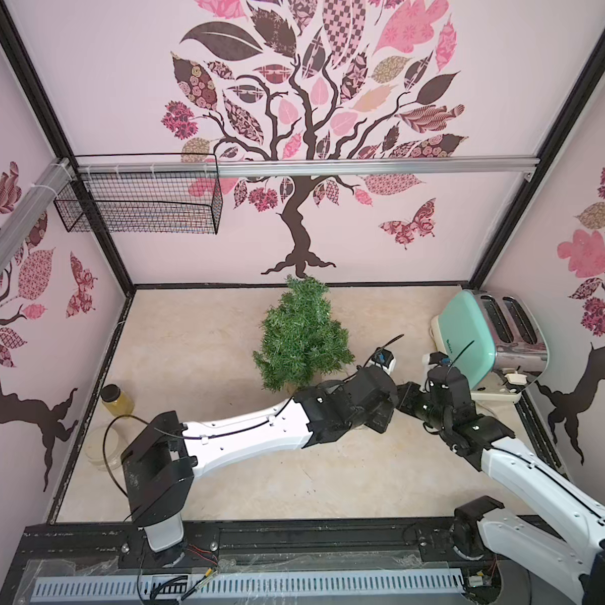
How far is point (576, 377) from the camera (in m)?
0.843
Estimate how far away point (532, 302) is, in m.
0.973
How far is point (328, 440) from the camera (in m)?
0.566
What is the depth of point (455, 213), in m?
1.110
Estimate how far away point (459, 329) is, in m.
0.899
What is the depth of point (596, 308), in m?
0.801
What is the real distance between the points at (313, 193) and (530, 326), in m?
0.660
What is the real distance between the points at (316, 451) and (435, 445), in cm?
28.9
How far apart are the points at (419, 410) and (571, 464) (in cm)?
47.6
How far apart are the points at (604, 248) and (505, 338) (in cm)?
26.7
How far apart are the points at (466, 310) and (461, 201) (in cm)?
36.1
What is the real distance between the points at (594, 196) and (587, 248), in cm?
11.3
